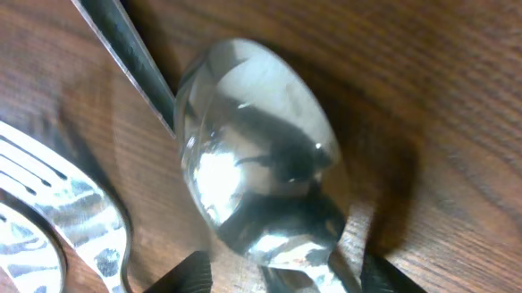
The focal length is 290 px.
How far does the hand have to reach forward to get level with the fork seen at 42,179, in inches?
0.4 inches
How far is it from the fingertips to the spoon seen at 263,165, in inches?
1.6 inches
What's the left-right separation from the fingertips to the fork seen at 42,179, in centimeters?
7.9 centimeters left
